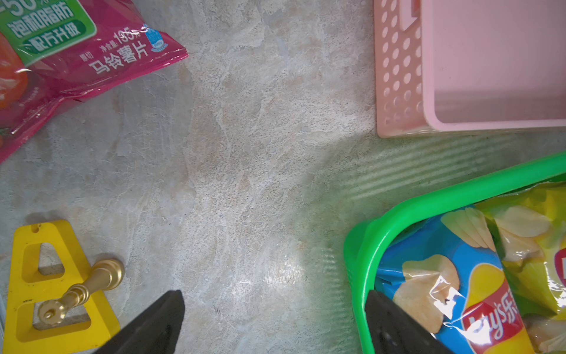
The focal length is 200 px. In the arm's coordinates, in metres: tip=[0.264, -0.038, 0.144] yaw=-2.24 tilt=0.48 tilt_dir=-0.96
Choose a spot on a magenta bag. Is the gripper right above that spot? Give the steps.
Magenta bag: at (61, 55)
Going straight down, the gripper lands at: (258, 229)
Error right in the image ≈ -0.149 m
Error up in the image ≈ 0.141 m
Image right, in the arm's axes = (cos(yaw), sin(yaw)) = (cos(-2.24), sin(-2.24)) = (-0.620, -0.784)
Image up, in the arm's axes = (-sin(yaw), cos(yaw)) = (0.784, -0.620)
Move = error right * image right + error up * image up = -0.149 * (-0.620, -0.784) + 0.141 * (0.784, -0.620) = (0.203, 0.029) m
Goal = tip + move = (0.264, -0.038) + (0.203, 0.029) = (0.467, -0.009) m
Length of the move = sqrt(0.203^2 + 0.029^2) = 0.205 m
Lined up (within 0.02 m)? 0.205 >= 0.02, so no
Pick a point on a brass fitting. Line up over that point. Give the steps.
Brass fitting: at (106, 275)
Going straight down, the gripper lands at: (258, 229)
Error right in the image ≈ -0.150 m
Error up in the image ≈ -0.033 m
Image right, in the arm's axes = (cos(yaw), sin(yaw)) = (cos(-2.24), sin(-2.24)) = (-0.620, -0.784)
Image up, in the arm's axes = (-sin(yaw), cos(yaw)) = (0.784, -0.620)
Move = error right * image right + error up * image up = -0.150 * (-0.620, -0.784) + (-0.033) * (0.784, -0.620) = (0.067, 0.138) m
Goal = tip + move = (0.264, -0.038) + (0.067, 0.138) = (0.331, 0.100) m
Length of the move = sqrt(0.067^2 + 0.138^2) = 0.153 m
Lined up before moving (within 0.02 m)? 0.153 >= 0.02, so no
